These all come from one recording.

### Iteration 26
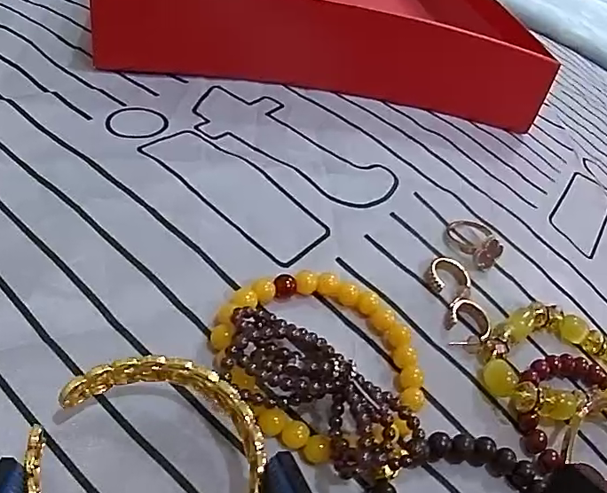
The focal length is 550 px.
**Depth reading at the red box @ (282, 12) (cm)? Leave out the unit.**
23.3

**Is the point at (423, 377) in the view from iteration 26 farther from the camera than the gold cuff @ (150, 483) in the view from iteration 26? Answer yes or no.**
Yes.


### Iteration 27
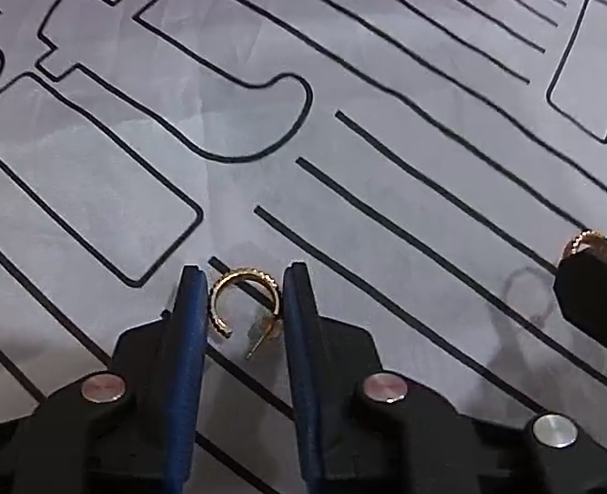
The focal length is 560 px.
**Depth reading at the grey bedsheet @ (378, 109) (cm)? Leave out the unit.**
16.4

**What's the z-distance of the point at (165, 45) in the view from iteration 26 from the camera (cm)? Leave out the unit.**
23.8

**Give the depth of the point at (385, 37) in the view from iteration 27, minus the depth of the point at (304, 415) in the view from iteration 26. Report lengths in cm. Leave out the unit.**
2.8

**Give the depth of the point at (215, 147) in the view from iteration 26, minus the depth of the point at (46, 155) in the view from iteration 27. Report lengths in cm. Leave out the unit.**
7.3

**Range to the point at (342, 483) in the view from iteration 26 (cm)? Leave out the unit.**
13.7

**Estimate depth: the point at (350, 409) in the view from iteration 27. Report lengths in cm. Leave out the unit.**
8.3

